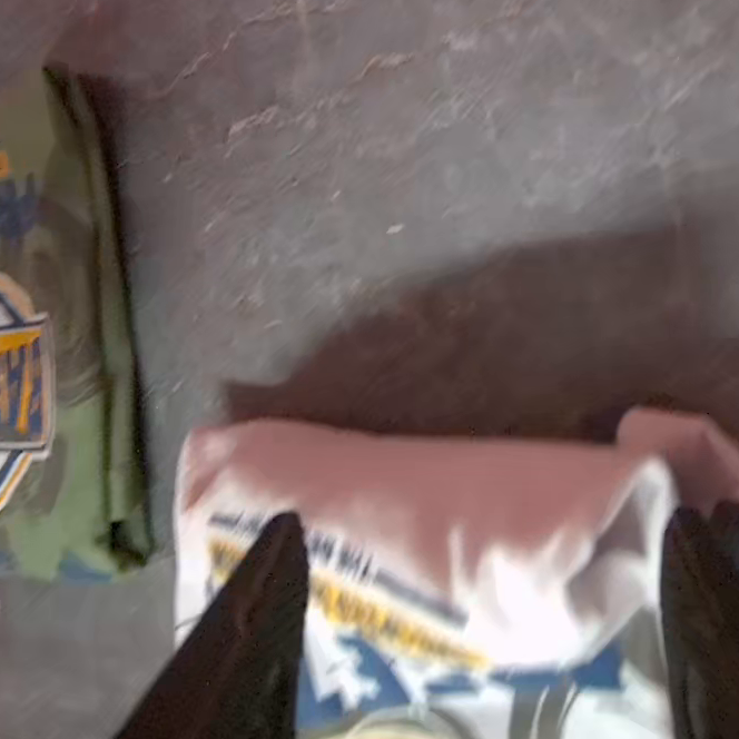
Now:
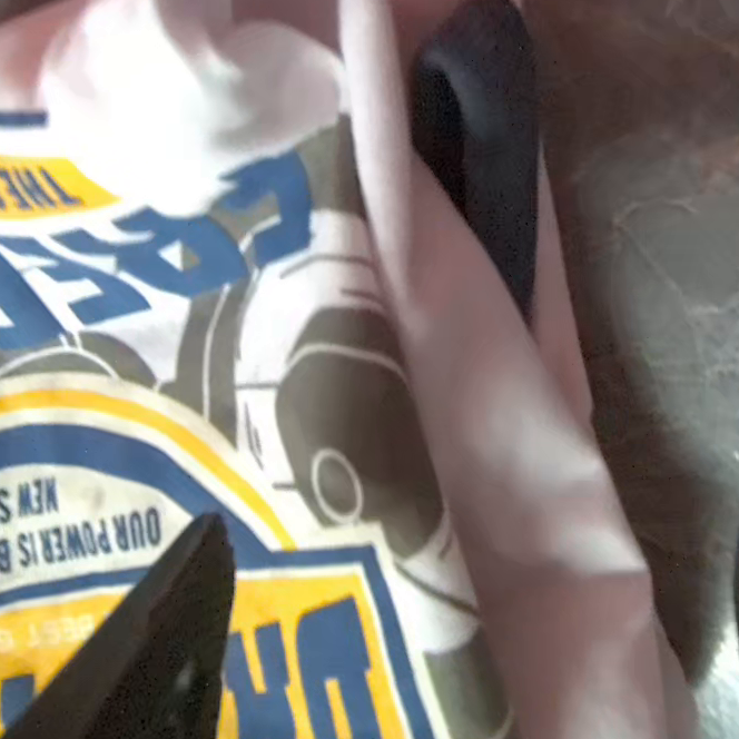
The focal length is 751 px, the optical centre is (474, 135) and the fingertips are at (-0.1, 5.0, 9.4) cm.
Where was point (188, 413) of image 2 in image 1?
out of view
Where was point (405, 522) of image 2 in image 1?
out of view
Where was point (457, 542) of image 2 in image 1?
out of view
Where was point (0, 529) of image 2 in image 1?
out of view
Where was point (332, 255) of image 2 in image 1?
[645, 715]
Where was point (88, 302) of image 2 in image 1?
[436, 685]
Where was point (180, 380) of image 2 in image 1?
out of view
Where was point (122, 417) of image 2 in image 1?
out of view
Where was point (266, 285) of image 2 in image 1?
[582, 707]
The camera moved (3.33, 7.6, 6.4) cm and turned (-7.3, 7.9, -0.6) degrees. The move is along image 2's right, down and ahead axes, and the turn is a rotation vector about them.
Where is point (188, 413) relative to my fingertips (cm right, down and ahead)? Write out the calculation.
Match in image 1: out of view, so can't triangulate
Estimated depth ≈ 12.2 cm
Right of the camera ≈ -4.6 cm
Down from the camera ≈ 4.2 cm
Offset = (right, down, depth) − fingertips = (-4.6, 4.2, 12.2) − (-0.1, 5.0, 9.4) = (-4.5, -0.8, 2.8) cm
Between the fingers? no
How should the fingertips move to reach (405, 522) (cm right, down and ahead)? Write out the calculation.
Match in image 1: out of view, so can't triangulate
Estimated depth ≈ 10.5 cm
Right of the camera ≈ -1.0 cm
Down from the camera ≈ 5.1 cm
Offset = (right, down, depth) − fingertips = (-1.0, 5.1, 10.5) − (-0.1, 5.0, 9.4) = (-0.9, 0.1, 1.1) cm
Between the fingers? maybe
